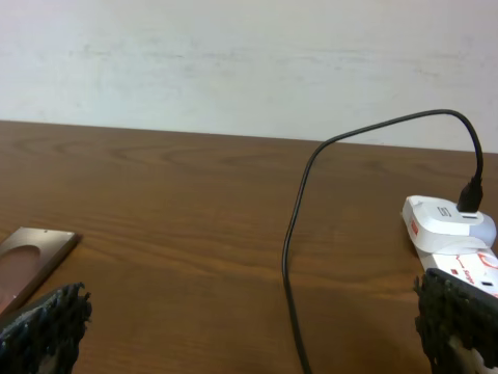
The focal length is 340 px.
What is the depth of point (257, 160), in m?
0.544
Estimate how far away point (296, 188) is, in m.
0.471
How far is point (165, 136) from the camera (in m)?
0.631
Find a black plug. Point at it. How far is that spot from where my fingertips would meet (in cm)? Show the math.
Where the fingertips would meet: at (239, 309), depth ~ 9.5 cm
Black plug: at (469, 201), depth ~ 31.3 cm
Ahead = object depth - fingertip depth = 31.3 - 9.5 = 21.8 cm
Right of the fingertips ~ 21.5 cm
Down from the fingertips ~ -2.0 cm
Distance = sqrt(ahead**2 + right**2 + down**2) = sqrt(21.8**2 + 21.5**2 + (-2.0)**2) = 30.7 cm
